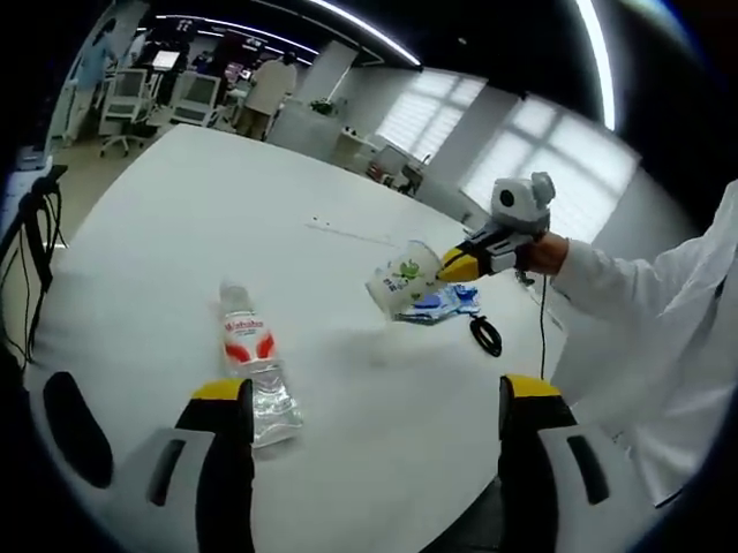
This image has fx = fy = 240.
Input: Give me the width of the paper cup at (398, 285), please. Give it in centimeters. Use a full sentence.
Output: The span of the paper cup at (398, 285) from edge to edge is 5.6 cm.
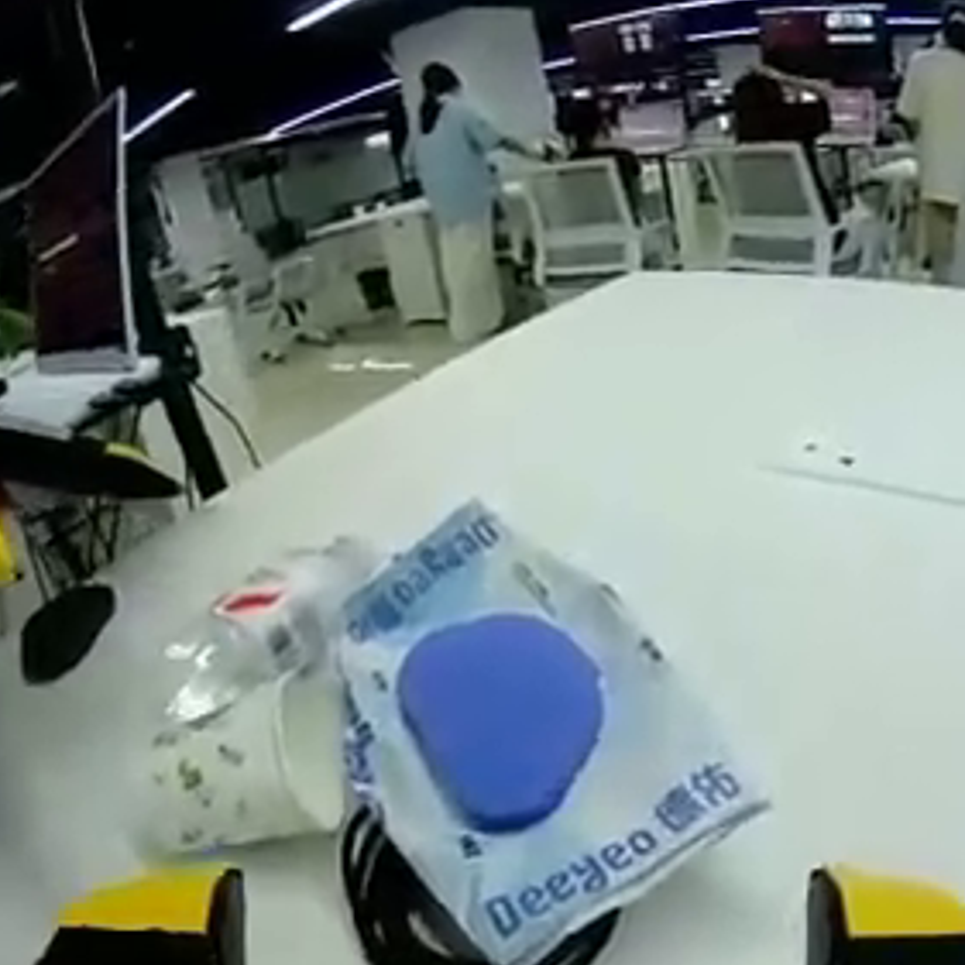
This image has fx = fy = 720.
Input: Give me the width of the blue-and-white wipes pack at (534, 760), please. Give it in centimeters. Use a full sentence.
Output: The span of the blue-and-white wipes pack at (534, 760) from edge to edge is 12.4 cm.
